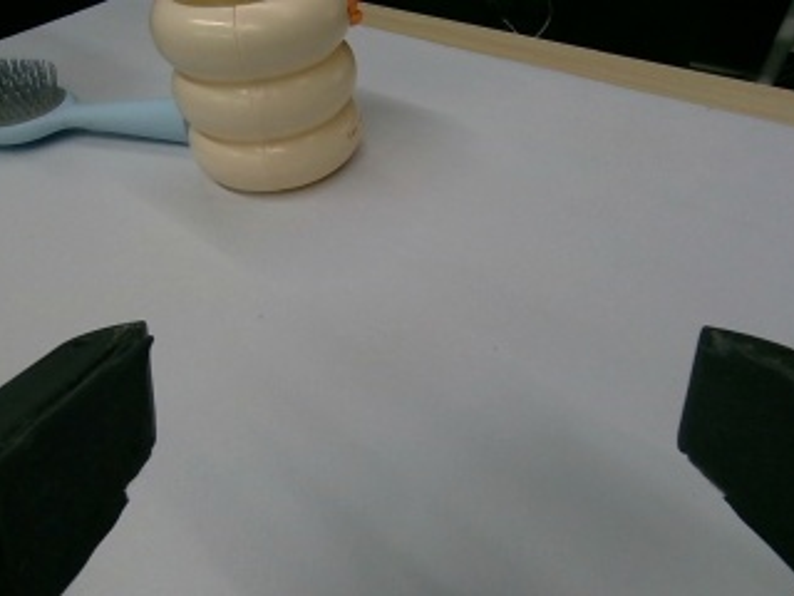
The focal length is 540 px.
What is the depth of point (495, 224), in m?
0.275
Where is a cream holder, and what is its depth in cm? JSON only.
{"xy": [259, 55], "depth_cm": 25.0}
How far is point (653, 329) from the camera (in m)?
0.220
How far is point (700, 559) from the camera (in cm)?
15.9
